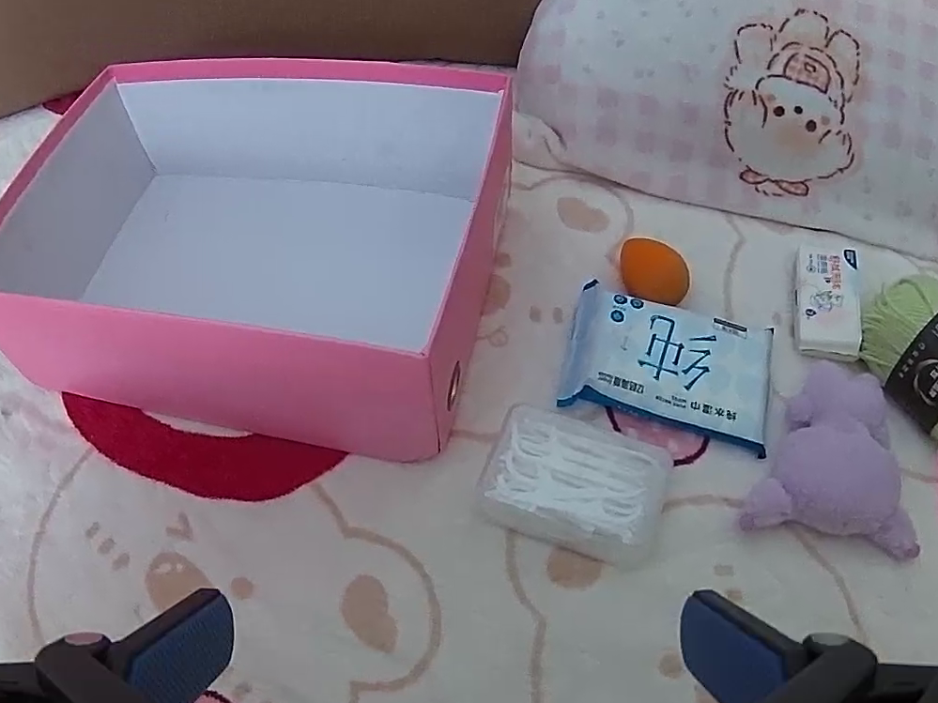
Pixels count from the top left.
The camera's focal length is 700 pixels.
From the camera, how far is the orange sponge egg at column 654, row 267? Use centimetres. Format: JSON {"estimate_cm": 39.9}
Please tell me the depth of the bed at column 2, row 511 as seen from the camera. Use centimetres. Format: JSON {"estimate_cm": 36.4}
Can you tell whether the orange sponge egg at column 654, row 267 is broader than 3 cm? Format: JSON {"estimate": true}
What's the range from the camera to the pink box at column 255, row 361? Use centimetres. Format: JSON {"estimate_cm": 31.2}
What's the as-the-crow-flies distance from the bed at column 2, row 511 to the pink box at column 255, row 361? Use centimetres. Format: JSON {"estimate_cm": 20.7}
